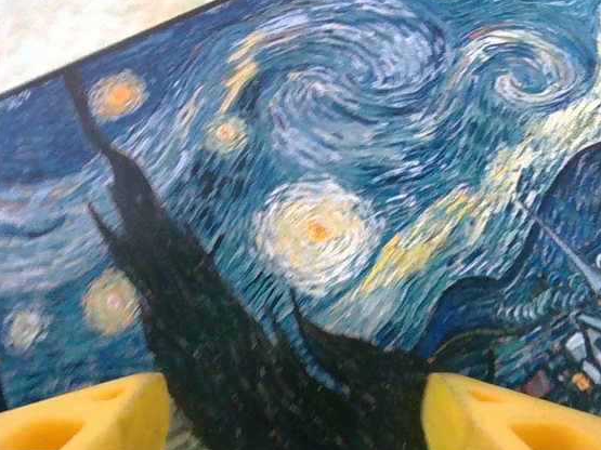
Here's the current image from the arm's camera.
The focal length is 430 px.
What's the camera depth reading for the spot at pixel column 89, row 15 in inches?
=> The camera is 10.1 inches from the spot at pixel column 89, row 15.
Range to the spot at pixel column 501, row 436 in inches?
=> About 2.5 inches.
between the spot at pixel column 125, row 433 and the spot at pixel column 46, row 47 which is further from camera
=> The spot at pixel column 46, row 47 is the farther one.
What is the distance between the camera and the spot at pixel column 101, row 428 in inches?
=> Its depth is about 2.6 inches.
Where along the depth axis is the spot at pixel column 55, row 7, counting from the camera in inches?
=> Estimated at 10.2 inches.
